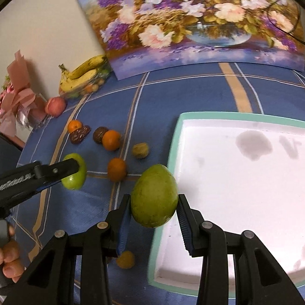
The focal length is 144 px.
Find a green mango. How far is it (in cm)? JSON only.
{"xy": [153, 196], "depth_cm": 9.4}
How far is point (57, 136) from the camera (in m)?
0.369
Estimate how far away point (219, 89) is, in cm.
22.8
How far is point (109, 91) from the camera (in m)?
0.361
